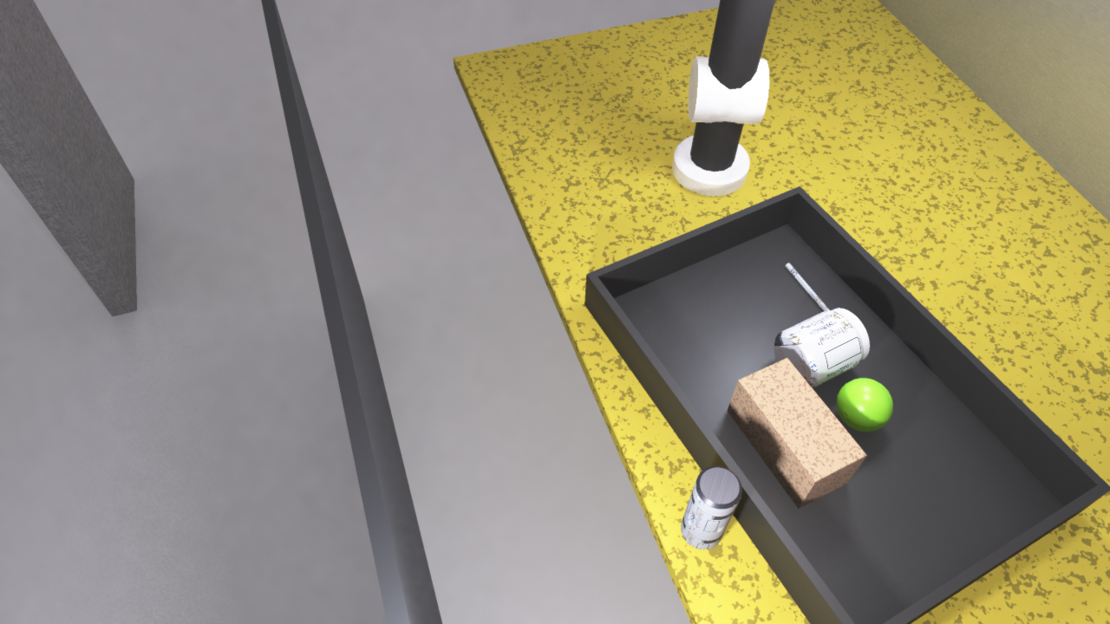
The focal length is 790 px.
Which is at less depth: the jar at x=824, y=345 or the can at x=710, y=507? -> can
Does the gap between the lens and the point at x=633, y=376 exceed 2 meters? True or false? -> false
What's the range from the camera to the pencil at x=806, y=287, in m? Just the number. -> 1.24
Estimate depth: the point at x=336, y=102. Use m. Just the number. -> 2.59
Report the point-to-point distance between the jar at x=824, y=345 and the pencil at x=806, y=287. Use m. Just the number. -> 0.19
